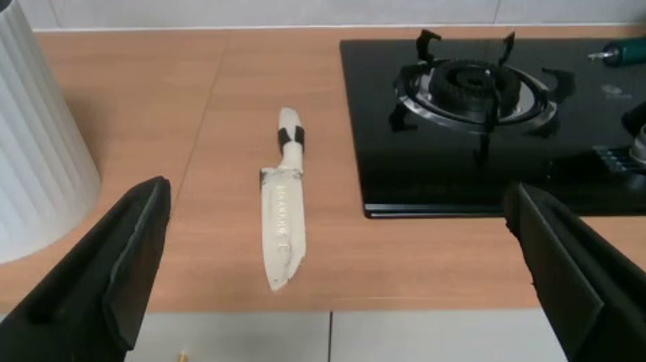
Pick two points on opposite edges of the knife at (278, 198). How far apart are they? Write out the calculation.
Real size ≈ 4.2 cm
Edge pixels: (261, 199), (303, 198)
Size in pixels = √((303 - 261)² + (199 - 198)²) = 42 px
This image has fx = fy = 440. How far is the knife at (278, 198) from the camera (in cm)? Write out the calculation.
Distance from the camera = focal length · real size / size in pixels = 440 · 4.2 / 42 = 44.0 cm
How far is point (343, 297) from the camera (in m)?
0.39
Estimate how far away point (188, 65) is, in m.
0.66
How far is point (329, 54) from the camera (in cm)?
69.0
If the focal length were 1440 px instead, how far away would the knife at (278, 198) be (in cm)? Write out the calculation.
Distance from the camera = focal length · real size / size in pixels = 1440 · 4.2 / 42 = 144.0 cm
